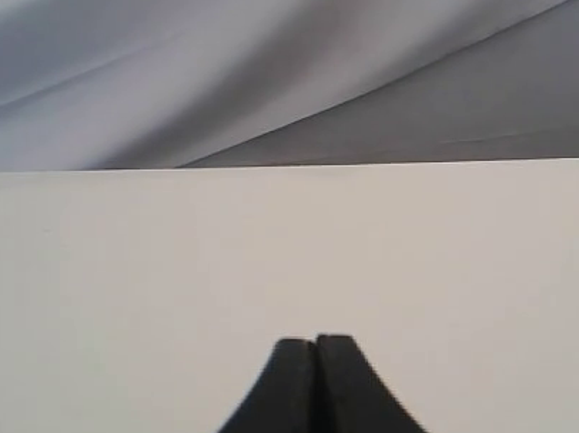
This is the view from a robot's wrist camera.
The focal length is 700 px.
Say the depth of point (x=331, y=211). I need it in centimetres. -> 61.0 centimetres
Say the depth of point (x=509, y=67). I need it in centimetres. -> 105.6 centimetres
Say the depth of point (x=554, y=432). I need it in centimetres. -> 36.6 centimetres
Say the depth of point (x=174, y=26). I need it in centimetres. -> 103.6 centimetres
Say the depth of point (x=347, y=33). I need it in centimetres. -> 103.3 centimetres
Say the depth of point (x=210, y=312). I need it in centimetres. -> 49.0 centimetres
